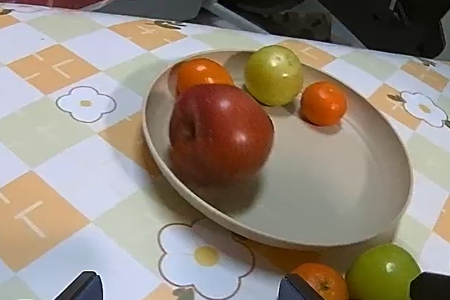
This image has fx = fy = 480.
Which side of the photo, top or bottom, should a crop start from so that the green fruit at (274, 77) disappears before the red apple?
top

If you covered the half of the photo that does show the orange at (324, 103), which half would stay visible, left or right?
left

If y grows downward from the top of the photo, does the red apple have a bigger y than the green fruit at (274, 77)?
yes

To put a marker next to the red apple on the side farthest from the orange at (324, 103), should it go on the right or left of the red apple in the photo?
left

